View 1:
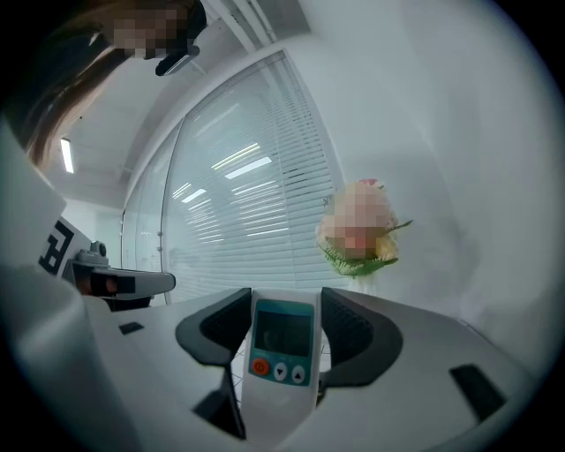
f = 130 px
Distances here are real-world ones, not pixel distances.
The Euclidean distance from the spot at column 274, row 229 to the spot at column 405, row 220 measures 0.36 metres.
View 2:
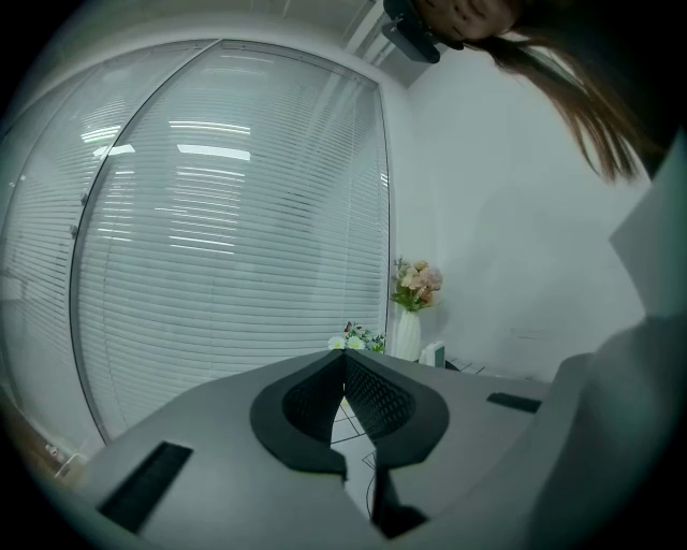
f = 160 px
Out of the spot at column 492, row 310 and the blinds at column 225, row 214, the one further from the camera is the spot at column 492, row 310.
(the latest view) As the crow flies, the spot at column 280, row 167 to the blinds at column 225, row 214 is 0.23 metres.
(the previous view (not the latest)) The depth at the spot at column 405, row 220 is 0.24 metres.
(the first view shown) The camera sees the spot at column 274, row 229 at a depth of 0.42 metres.
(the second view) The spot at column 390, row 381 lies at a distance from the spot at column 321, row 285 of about 0.43 metres.
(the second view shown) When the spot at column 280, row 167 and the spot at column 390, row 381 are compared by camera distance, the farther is the spot at column 280, row 167.
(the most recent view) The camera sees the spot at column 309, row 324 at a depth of 0.46 metres.
